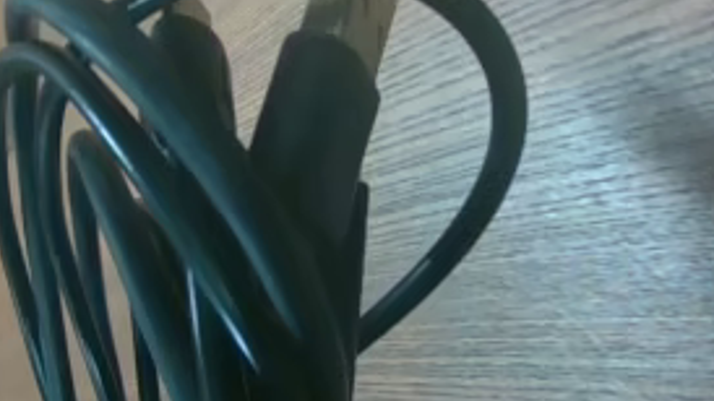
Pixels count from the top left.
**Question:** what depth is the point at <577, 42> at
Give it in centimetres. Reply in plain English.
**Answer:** Somewhere near 18.5cm.

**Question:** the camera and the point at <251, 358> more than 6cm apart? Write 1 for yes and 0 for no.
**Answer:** 1

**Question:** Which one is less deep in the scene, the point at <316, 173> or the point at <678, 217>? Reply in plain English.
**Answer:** Looks like the point at <316, 173>.

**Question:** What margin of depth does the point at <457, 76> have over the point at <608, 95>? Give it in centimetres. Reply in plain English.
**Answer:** Roughly 3.7cm farther from the camera.

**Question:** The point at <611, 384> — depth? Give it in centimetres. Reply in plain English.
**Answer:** That's 18.0cm.

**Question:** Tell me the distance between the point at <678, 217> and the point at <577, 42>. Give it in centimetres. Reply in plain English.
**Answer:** The distance is about 4.4cm.

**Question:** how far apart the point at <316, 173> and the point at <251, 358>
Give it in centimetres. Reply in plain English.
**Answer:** Roughly 2.4cm in a straight line.

